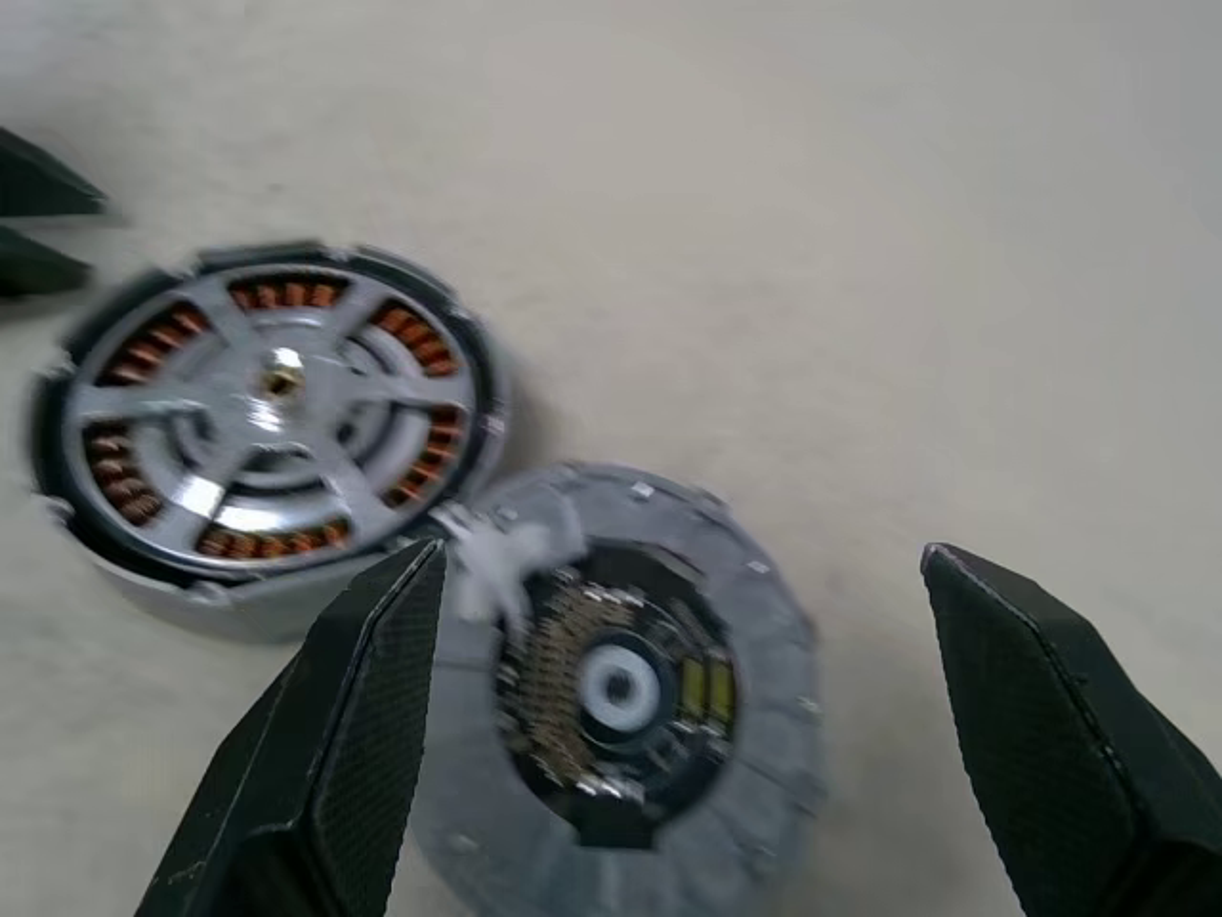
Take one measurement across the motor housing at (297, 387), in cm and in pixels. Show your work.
Actual span ≈ 9.4 cm
Endpoints: (80, 542), (443, 285)
Span in the image = √((443 − 80)² + (542 − 285)²) = 445 px
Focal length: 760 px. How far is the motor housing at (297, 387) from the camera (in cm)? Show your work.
Depth = focal length × actual span / span in the image = 760 × 9.4 / 445 = 16.1 cm
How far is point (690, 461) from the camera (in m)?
0.180
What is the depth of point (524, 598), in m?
0.132
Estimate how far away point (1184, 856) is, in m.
0.061
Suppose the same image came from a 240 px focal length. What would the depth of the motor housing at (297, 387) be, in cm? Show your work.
Depth = focal length × actual span / span in the image = 240 × 9.4 / 445 = 5.1 cm
